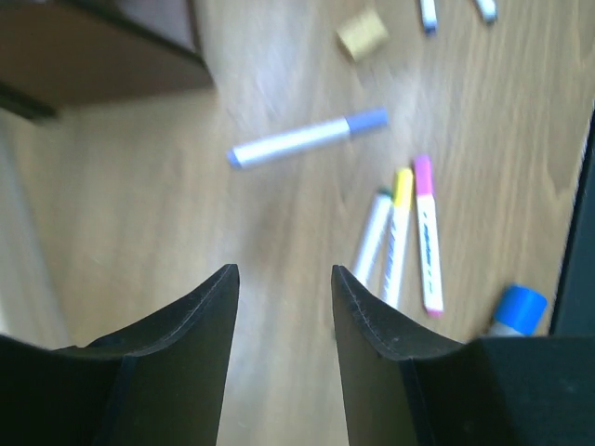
What distance along the pointing axis separates the jaws from the purple-capped marker seen at 271,148? [inches] Tell me briefly.
I'd say 5.6 inches.
I need to know which of the pink-capped marker seen at 422,164 and the tan cube seen at 363,34 is closer to the gripper fingertips. Tell me briefly.
The closer one is the pink-capped marker.
How far to the left or right of where the gripper is pointing is the purple-capped marker seen at 271,148? [inches] Tell me briefly.
Close to 0.6 inches left.
